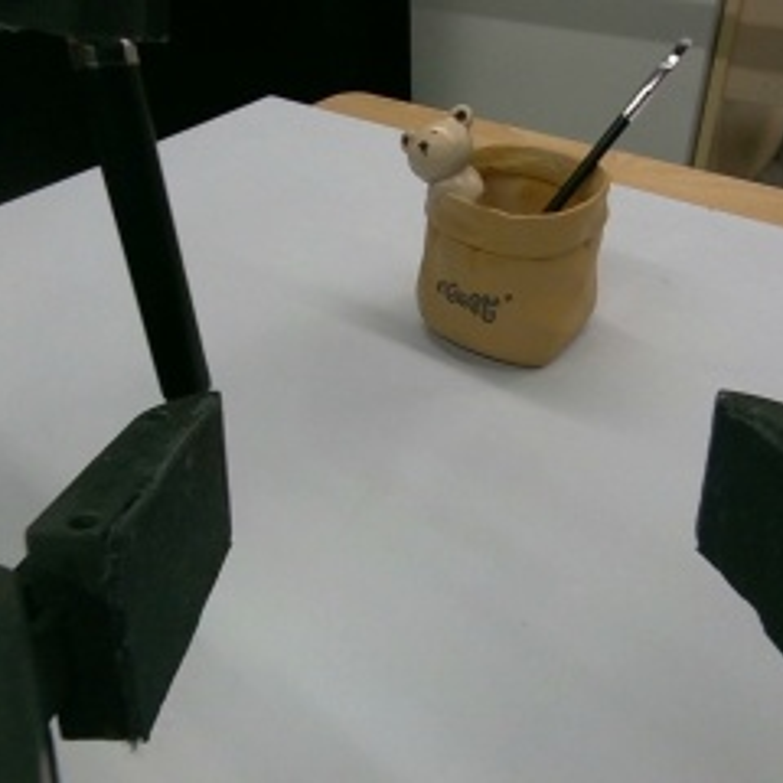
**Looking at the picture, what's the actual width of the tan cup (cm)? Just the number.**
7.3

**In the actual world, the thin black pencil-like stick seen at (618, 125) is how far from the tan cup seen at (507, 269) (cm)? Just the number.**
7.7

